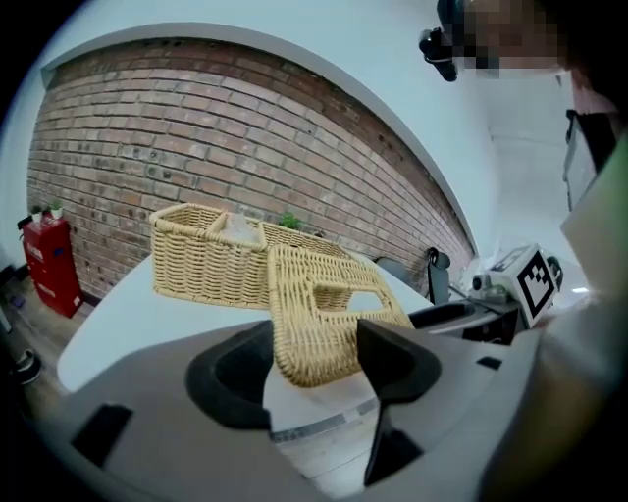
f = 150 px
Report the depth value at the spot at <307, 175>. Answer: 570 millimeters
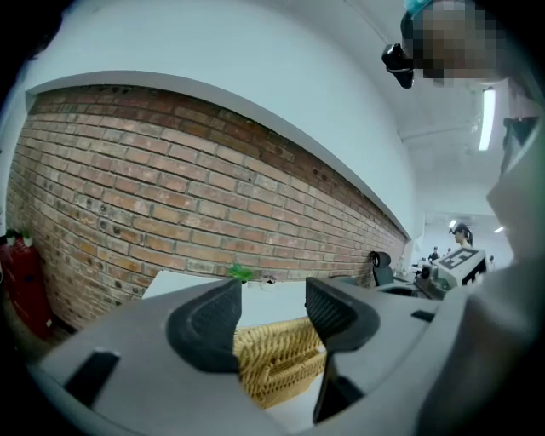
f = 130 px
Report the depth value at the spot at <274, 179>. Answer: 569 millimeters
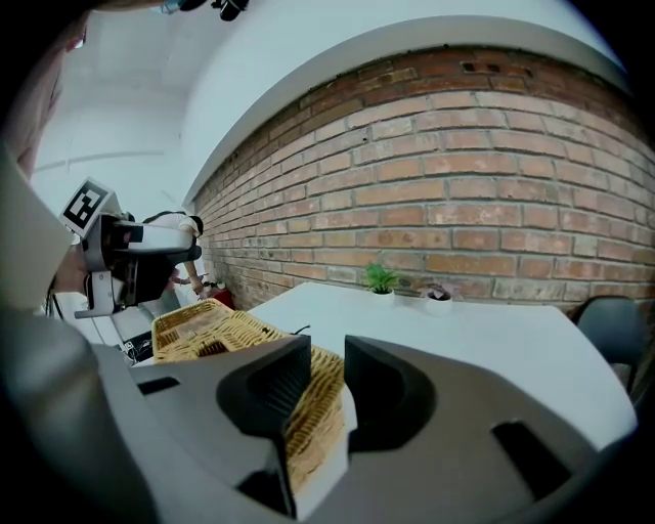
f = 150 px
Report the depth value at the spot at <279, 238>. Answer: 625 millimeters
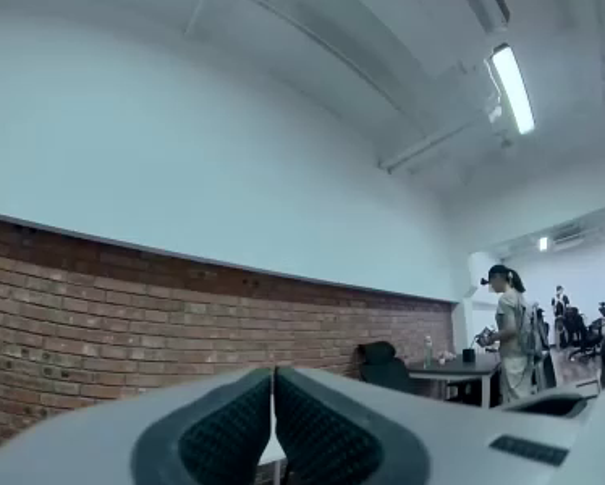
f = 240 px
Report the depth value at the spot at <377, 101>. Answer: 2206 millimeters
